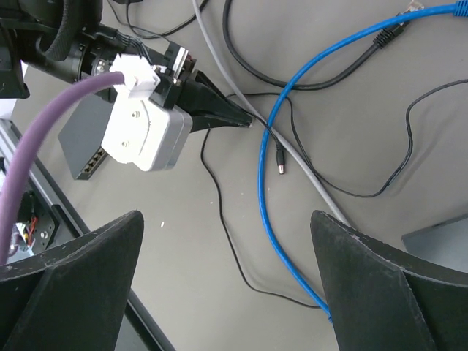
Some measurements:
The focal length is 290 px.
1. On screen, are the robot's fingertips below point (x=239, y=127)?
yes
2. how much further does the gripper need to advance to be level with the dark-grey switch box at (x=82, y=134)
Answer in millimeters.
279 millimeters
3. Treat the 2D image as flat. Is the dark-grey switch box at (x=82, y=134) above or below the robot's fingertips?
above
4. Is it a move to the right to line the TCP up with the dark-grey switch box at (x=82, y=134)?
no
